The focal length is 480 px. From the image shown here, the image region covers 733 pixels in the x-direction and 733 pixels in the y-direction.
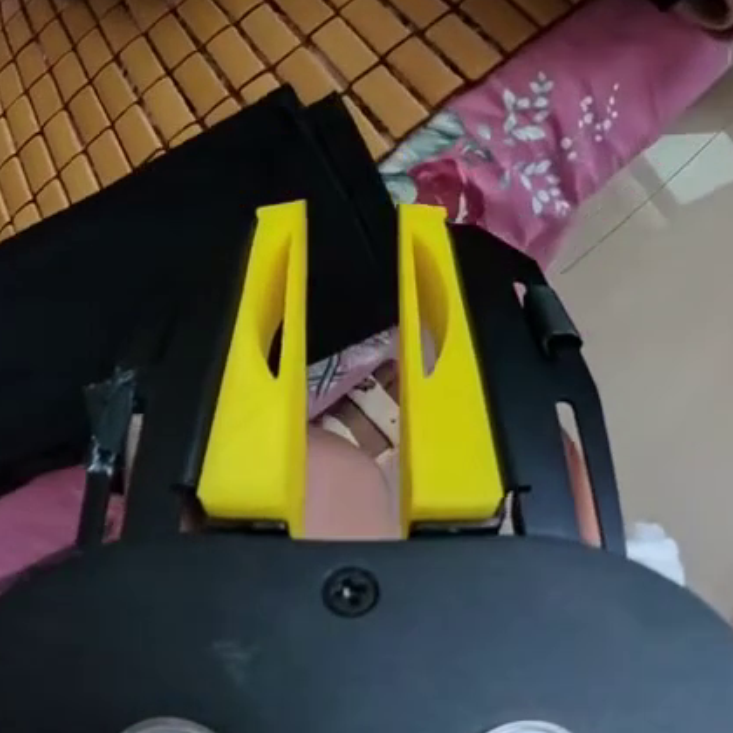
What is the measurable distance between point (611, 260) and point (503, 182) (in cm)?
66.3

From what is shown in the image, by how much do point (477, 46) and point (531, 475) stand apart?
25.5 centimetres

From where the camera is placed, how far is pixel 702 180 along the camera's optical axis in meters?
0.75

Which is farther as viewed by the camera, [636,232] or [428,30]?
[636,232]

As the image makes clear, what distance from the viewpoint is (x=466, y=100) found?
23.9cm

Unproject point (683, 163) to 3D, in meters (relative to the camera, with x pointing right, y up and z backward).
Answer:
(0.611, 0.340, -0.756)

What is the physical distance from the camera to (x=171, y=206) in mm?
267

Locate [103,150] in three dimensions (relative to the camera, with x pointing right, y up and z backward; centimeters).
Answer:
(-18.0, 13.4, -27.6)

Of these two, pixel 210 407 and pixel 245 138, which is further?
pixel 245 138

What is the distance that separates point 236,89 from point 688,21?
296mm

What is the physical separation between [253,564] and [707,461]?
1.01m

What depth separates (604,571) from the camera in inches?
2.16

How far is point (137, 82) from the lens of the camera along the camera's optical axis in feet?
0.88

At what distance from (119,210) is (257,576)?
28.4 cm

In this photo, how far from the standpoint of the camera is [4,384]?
0.975ft

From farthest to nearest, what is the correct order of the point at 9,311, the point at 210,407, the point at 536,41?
the point at 9,311 > the point at 536,41 > the point at 210,407

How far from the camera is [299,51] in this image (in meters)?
0.25

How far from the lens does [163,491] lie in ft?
0.22

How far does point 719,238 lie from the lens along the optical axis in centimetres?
76.1

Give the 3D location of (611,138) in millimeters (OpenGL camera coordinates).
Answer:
(154, 129, -253)

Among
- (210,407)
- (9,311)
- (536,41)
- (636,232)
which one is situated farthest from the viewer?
(636,232)

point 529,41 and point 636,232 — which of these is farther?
point 636,232

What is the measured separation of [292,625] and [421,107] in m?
0.26
